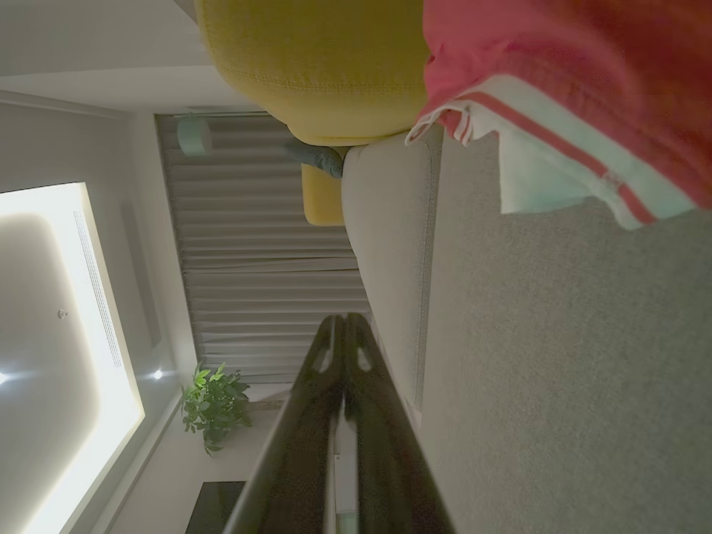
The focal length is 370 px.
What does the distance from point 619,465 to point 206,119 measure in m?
3.521

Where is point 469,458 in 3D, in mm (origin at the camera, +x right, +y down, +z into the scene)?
(95, 161, 297)

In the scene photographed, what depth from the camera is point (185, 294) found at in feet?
11.819

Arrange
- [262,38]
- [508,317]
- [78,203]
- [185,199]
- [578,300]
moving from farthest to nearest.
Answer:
[185,199], [78,203], [262,38], [508,317], [578,300]

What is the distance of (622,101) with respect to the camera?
0.097 meters

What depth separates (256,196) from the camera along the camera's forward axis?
11.746 feet

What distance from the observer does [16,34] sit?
1.531 metres

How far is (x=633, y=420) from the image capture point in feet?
0.473

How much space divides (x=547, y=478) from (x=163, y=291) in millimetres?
3773

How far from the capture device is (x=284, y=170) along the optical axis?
11.613ft

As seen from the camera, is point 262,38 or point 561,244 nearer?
point 561,244

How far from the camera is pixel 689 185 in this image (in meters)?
0.093

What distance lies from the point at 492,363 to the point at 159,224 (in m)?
3.735

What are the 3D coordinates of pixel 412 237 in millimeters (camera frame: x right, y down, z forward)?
(101, -51, 671)

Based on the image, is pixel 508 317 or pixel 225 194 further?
pixel 225 194

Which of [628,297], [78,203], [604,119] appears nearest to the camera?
[604,119]

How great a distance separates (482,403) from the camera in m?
0.274

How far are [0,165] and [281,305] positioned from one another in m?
2.513

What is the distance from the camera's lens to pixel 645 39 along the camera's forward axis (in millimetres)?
91

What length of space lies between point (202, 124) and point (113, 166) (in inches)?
32.24

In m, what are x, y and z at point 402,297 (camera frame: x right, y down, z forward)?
(0.090, 0.062, 0.720)

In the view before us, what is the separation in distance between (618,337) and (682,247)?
44 mm

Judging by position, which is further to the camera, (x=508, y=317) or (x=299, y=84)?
(x=299, y=84)
